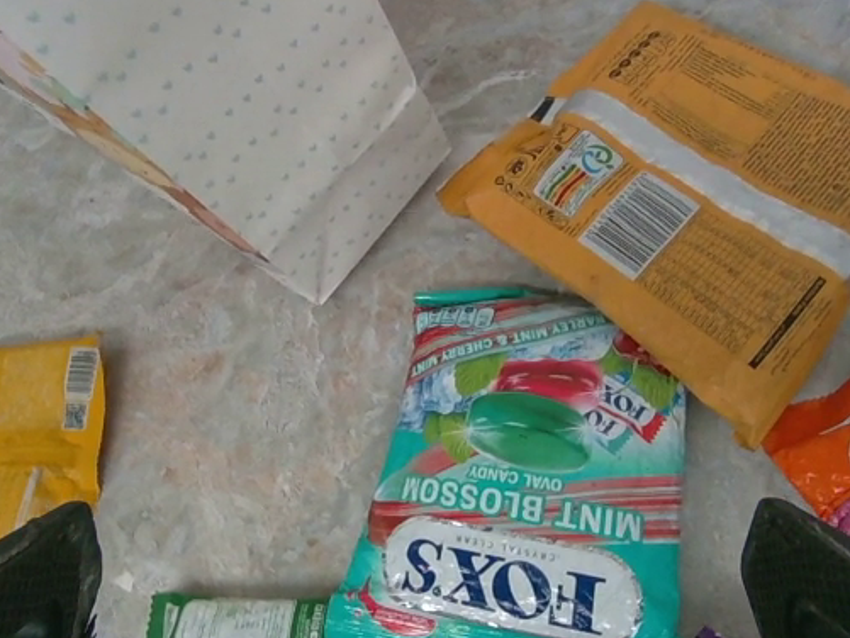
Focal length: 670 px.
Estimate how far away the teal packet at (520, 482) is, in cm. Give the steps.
Real size ~ 11.9 cm
Edges: (387, 456), (678, 515)
Size in the image = sqrt((678 - 387)**2 + (515 - 456)**2) = 297 px
Distance from the camera = focal length * real size / size in the image = 670 * 11.9 / 297 = 26.8 cm
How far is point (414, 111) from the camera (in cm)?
32.9
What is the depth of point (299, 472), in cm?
32.9
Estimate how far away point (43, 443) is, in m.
0.370
